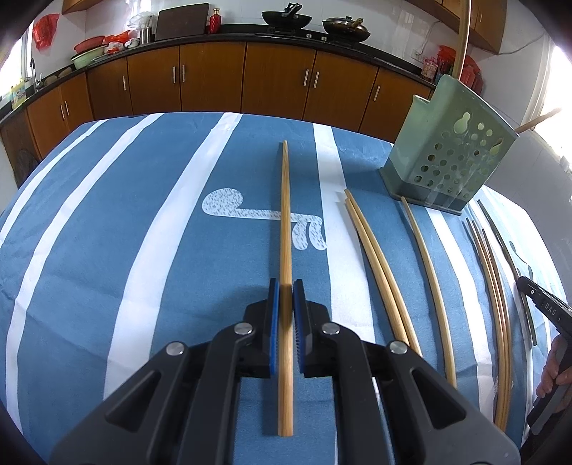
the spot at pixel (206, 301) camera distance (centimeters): 12
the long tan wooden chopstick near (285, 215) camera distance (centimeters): 16
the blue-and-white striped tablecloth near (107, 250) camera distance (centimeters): 12
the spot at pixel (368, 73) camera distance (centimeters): 94
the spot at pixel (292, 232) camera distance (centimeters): 16
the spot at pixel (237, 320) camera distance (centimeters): 11
